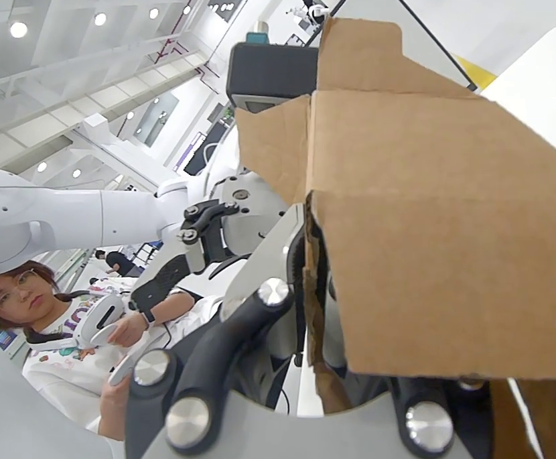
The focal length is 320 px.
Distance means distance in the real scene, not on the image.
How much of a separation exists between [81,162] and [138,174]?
3.251 feet

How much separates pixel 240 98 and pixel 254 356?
0.441 ft

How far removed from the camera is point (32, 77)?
4.617m

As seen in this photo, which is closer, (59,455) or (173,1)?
(59,455)

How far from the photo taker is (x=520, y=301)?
0.198 ft

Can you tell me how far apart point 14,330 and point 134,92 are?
5.685 meters

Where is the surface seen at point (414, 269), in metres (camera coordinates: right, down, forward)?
(0.030, 0.009, 0.068)

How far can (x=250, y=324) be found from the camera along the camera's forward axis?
0.267 feet

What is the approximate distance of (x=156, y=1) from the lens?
5424 millimetres

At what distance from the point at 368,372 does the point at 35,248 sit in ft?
1.876

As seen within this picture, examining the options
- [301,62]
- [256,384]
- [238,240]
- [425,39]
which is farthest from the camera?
[425,39]

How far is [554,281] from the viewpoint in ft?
0.199

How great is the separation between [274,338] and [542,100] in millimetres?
439

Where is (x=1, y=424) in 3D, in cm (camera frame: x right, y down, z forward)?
(-29.3, 20.7, 36.8)

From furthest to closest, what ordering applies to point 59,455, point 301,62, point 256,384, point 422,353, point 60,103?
point 60,103 > point 59,455 > point 301,62 > point 256,384 > point 422,353

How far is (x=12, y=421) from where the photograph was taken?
381mm

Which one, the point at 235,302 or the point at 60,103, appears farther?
the point at 60,103

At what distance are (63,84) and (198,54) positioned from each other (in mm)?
2385

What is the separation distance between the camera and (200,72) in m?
5.960

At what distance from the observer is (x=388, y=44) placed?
0.118 m

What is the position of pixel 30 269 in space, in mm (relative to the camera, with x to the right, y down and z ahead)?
(-667, 106, 939)

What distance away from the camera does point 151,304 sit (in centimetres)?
20.6

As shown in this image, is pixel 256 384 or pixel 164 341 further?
pixel 164 341
